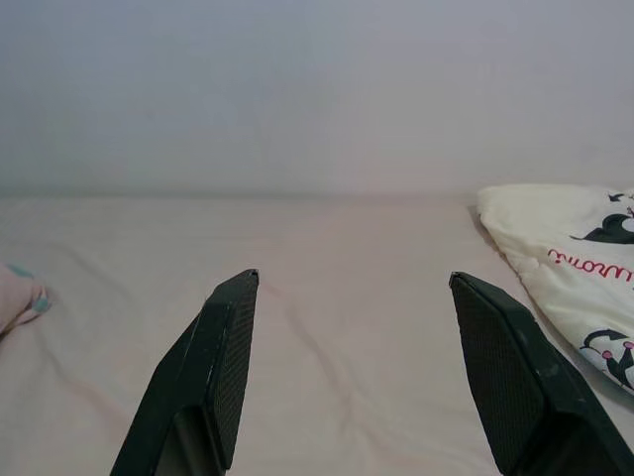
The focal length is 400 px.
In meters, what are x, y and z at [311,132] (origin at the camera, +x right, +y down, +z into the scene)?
(-0.015, -0.205, 0.831)

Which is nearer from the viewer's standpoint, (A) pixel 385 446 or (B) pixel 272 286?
(A) pixel 385 446

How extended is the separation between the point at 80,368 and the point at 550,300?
2.176ft

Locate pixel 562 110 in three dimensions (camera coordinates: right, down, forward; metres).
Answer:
(0.490, -0.245, 0.815)

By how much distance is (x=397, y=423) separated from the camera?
47.1cm

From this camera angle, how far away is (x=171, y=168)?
0.87 metres

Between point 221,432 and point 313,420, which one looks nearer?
point 221,432

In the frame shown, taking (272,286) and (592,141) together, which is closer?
(272,286)

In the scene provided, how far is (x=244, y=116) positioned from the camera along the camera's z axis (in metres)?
0.82

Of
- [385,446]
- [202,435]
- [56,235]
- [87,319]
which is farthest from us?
[56,235]

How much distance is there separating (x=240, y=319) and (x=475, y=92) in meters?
0.84

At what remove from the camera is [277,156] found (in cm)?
85.8

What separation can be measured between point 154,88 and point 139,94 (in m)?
0.03

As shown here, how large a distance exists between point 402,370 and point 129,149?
27.62 inches

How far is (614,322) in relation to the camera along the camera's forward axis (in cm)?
53.0

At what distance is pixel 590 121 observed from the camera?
0.82 m

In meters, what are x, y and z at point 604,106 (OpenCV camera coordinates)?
(0.573, -0.252, 0.813)

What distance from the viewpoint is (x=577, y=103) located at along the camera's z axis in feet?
2.66

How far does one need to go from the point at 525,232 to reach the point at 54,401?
754 millimetres

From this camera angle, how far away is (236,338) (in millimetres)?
83

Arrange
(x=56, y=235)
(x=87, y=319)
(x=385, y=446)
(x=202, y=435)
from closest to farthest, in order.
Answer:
1. (x=202, y=435)
2. (x=385, y=446)
3. (x=87, y=319)
4. (x=56, y=235)

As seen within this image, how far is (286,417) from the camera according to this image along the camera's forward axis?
47.4 centimetres

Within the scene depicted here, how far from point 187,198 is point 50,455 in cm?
54.9
